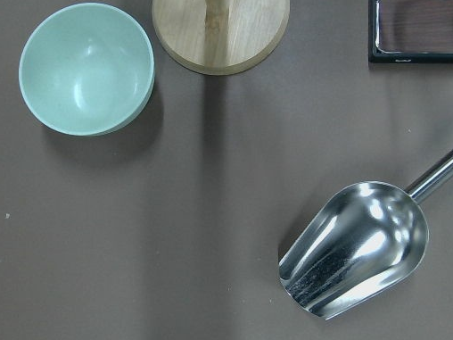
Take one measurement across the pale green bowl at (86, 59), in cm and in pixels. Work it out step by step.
True size ~ 13.1 cm
Edges: (86, 4), (86, 135)
Apparent size = 135 - 4 = 131 px
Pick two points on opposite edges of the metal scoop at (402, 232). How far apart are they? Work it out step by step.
True size ~ 8.1 cm
Edges: (375, 182), (419, 262)
Apparent size = sqrt((419 - 375)**2 + (262 - 182)**2) = 91 px
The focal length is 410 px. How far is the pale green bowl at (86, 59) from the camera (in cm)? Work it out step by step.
Distance = focal length * true size / apparent size = 410 * 13.1 / 131 = 41.0 cm
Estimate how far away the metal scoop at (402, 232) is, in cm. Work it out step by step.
Distance = focal length * true size / apparent size = 410 * 8.1 / 91 = 36.5 cm
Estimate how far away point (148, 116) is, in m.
0.449
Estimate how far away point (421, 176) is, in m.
0.421
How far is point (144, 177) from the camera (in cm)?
44.2
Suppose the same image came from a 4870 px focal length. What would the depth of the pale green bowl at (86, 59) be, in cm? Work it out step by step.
Distance = focal length * true size / apparent size = 4870 * 13.1 / 131 = 487.0 cm
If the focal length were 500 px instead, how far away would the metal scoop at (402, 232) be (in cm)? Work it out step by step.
Distance = focal length * true size / apparent size = 500 * 8.1 / 91 = 44.5 cm
